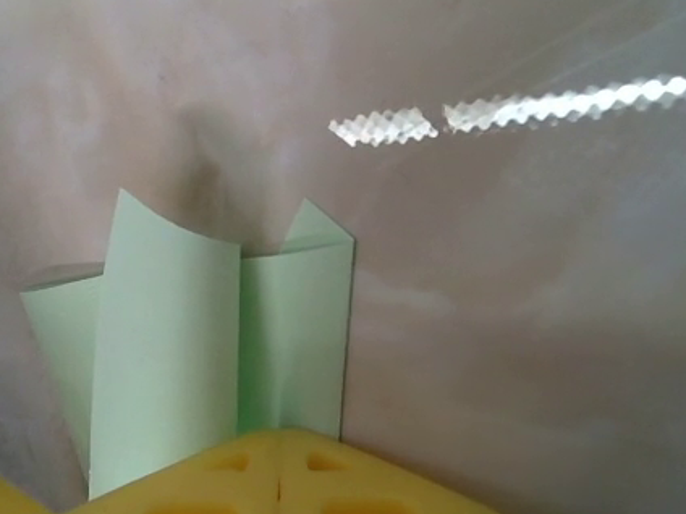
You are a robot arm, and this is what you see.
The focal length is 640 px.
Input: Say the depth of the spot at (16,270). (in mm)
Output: 127 mm.
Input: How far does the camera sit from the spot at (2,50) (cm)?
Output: 10.5 cm.
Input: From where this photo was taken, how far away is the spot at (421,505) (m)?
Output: 0.071 m.
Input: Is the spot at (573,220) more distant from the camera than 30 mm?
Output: Yes.
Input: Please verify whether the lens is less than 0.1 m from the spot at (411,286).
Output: Yes.
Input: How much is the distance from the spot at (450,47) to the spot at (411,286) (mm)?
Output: 27 mm.
